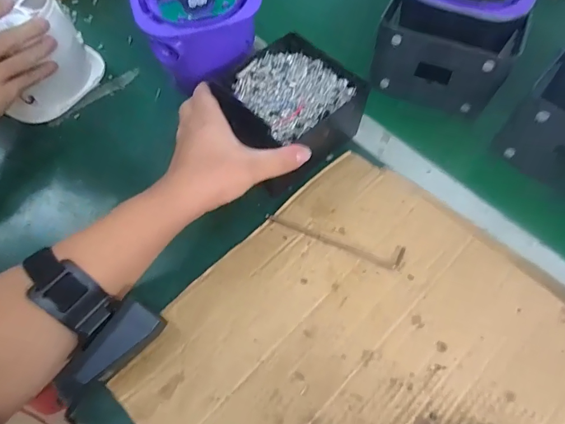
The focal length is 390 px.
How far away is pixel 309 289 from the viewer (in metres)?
0.362

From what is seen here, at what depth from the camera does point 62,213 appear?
423 mm

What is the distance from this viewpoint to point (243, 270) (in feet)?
1.214

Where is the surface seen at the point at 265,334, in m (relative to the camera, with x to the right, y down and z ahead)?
(-0.015, 0.112, 0.340)

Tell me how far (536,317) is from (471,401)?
0.338 feet

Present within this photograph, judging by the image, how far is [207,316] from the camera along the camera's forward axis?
1.145ft

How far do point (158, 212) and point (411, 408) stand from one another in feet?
0.861

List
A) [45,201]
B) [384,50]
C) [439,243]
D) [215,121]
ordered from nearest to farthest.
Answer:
[215,121] → [439,243] → [45,201] → [384,50]

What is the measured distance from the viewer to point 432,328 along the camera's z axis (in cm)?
34.1

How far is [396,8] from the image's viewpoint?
0.498 m

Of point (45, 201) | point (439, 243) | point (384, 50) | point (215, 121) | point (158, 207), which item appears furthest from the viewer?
point (384, 50)

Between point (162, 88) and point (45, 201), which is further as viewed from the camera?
point (162, 88)

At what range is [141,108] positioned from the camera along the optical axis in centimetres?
49.9

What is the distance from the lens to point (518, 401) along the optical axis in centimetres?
31.3

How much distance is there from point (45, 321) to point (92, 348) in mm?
38

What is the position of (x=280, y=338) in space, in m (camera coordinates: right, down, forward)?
(-0.001, 0.115, 0.339)

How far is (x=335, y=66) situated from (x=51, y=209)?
1.147 ft

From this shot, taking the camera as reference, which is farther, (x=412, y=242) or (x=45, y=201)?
(x=45, y=201)

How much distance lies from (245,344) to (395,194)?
0.219 metres

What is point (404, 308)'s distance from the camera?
1.153 feet

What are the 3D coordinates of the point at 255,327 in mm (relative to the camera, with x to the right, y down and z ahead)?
(-24, 106, 344)

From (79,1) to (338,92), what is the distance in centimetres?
44.5

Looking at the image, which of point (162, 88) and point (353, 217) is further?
point (162, 88)
